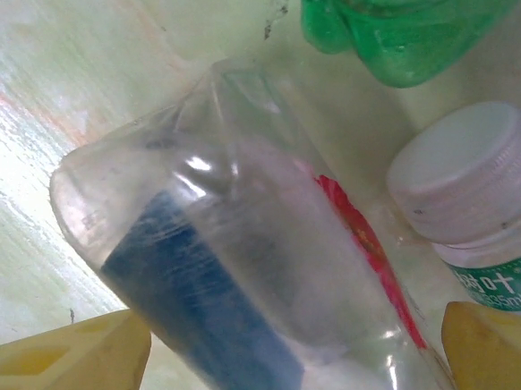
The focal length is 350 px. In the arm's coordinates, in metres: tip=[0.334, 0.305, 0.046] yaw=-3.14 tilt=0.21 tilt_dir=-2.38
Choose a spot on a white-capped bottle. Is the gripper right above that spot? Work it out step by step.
White-capped bottle: at (483, 195)
Where the gripper would land: (280, 266)
Gap right in the image ≈ 0.045 m
Gap up in the image ≈ 0.035 m
Image right, in the arm's axes = (cos(yaw), sin(yaw)) = (cos(-3.14), sin(-3.14)) = (-1.000, -0.002)
Image up, in the arm's axes = (-sin(yaw), cos(yaw)) = (0.002, -1.000)
Move = gap right · image right + gap up · image up = 0.045 · (-1.000, -0.002) + 0.035 · (0.002, -1.000) = (-0.045, -0.035) m
Target = tip + move = (0.334, 0.305) + (-0.045, -0.035) = (0.289, 0.270) m
Length of the move = √((-0.045)² + (-0.035)²) = 0.057 m
Lined up (within 0.02 m)? 0.057 ≥ 0.02, so no
